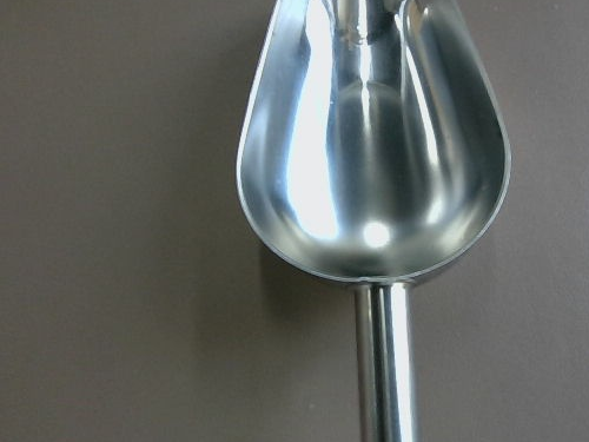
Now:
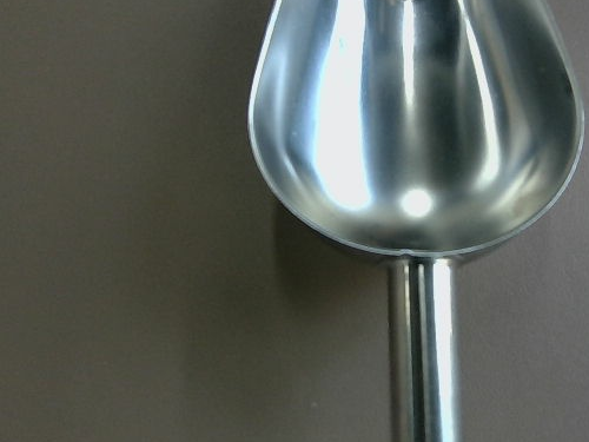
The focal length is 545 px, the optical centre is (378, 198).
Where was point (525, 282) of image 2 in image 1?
[492, 300]
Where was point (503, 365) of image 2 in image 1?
[473, 372]
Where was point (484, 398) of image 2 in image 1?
[456, 400]
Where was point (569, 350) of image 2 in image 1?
[529, 358]
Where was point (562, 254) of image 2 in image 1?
[524, 275]
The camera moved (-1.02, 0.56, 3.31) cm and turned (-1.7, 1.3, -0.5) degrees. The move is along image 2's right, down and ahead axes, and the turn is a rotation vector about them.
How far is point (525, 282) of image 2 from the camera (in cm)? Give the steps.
Match in image 1: (492, 300)
Lens distortion: small
Corrected for the turn = (492, 300) rotated by (1.7, -1.3, 0.5) degrees = (478, 284)
Parallax in x = 478 - 525 = -47 px
Pixels from centre = 478 - 378 = 100 px
Depth = (focal length * move right - pixels from centre * move ahead) / parallax = (545 * (-1.02) - 100 * 3.31) / (-47) = (-555.9 - 331) / (-47) = -886.9 / (-47) = 18.9 cm
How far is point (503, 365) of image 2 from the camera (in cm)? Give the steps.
Match in image 1: (473, 372)
Lens distortion: small
Corrected for the turn = (473, 372) rotated by (1.7, -1.3, 0.5) degrees = (458, 355)
Parallax in x = 458 - 503 = -45 px
Pixels from centre = 458 - 378 = 80 px
Depth = (focal length * move right - pixels from centre * move ahead) / parallax = (545 * (-1.02) - 80 * 3.31) / (-45) = (-555.9 - 264.8) / (-45) = -820.7 / (-45) = 18.2 cm
